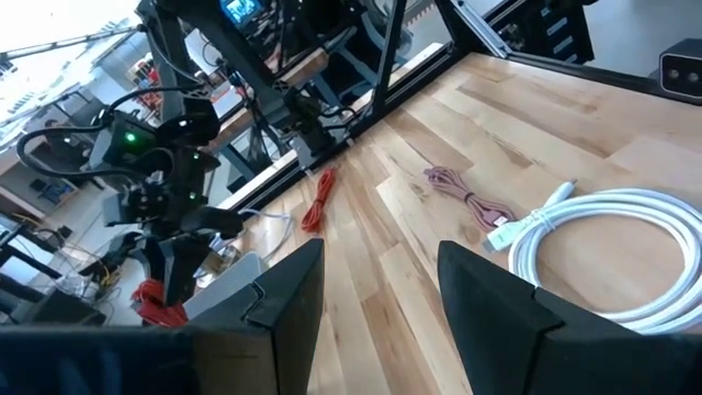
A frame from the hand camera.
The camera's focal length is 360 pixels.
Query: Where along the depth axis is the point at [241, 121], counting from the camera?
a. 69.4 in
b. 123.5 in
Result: a
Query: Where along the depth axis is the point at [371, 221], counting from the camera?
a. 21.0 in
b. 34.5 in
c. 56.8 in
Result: a
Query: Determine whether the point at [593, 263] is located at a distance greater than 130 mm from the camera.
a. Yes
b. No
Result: a
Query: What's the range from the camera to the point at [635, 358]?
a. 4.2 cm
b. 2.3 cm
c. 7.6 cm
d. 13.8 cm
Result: a
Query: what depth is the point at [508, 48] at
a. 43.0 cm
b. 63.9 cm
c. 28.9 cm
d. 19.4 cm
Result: b
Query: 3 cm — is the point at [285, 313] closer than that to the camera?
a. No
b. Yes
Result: a
